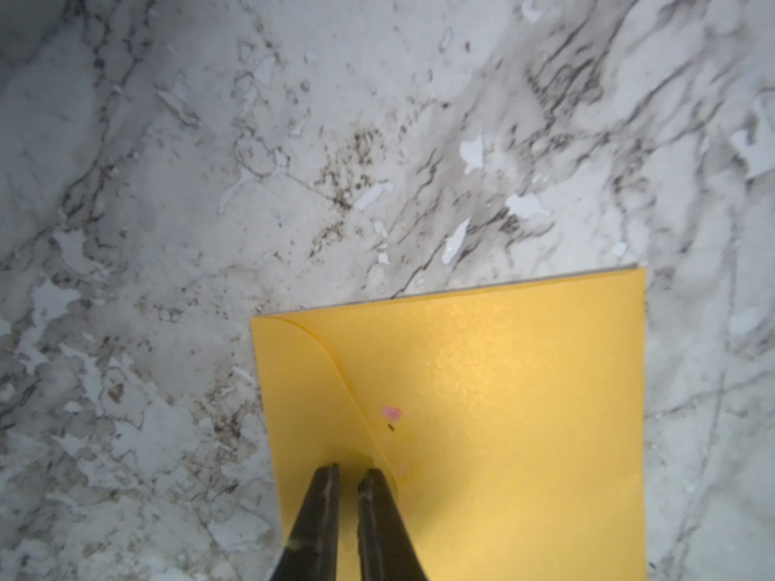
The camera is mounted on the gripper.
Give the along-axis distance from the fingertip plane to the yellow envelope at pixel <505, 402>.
It's 0.3 in.

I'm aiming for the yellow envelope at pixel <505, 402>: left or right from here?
I'm going with right.

